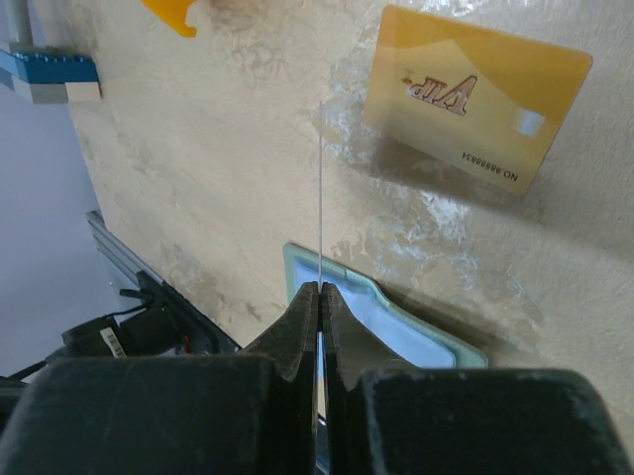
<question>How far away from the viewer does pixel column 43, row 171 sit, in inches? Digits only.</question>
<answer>23.0</answer>
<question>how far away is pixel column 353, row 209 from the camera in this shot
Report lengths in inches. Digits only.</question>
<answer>8.9</answer>
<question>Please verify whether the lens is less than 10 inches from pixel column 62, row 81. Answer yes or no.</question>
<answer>No</answer>
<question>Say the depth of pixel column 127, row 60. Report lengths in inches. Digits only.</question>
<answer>13.9</answer>
